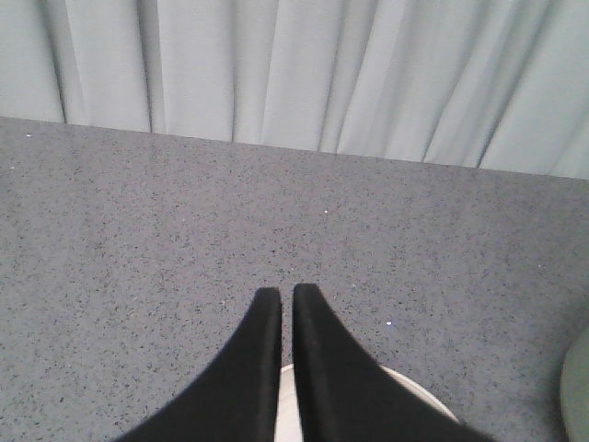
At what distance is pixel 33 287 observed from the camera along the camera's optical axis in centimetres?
43.7

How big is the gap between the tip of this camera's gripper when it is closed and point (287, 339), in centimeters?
31.2

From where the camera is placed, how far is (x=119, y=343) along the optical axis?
399mm

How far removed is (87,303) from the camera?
1.408 ft

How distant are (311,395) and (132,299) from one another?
15.46 inches

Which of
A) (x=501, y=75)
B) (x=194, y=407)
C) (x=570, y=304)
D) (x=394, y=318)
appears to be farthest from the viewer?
(x=501, y=75)

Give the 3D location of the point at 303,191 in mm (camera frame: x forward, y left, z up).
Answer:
(598, -26, 13)

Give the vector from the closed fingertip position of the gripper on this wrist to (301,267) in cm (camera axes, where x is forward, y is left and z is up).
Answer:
(37.2, -1.9, -4.1)

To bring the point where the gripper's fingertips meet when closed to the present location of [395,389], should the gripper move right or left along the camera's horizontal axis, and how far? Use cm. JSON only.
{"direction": "right", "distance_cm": 1.7}

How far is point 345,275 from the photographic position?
49.0 centimetres

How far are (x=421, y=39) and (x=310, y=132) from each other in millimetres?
191

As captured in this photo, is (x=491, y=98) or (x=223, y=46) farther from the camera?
(x=491, y=98)

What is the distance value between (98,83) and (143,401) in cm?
43.8

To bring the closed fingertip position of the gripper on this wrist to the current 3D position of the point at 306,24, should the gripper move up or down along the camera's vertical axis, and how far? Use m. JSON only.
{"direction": "up", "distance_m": 0.250}

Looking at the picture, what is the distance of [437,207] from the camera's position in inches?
23.72

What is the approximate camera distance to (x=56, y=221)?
51.1 centimetres

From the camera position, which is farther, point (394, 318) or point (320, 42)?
point (320, 42)

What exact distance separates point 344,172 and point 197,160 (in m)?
0.207

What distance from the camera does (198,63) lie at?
602mm

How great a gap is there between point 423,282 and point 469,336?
7.3 centimetres

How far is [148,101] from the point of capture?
2.138 feet

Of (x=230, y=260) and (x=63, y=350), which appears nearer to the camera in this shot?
(x=63, y=350)

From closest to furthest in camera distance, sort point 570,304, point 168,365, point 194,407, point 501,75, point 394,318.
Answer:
point 194,407
point 168,365
point 394,318
point 570,304
point 501,75

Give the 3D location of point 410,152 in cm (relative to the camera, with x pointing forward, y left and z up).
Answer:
(68.6, -19.2, 7.4)

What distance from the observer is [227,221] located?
21.21 inches

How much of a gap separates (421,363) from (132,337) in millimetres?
259

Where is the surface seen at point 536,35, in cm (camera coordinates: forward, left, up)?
(58.0, -32.0, 21.1)
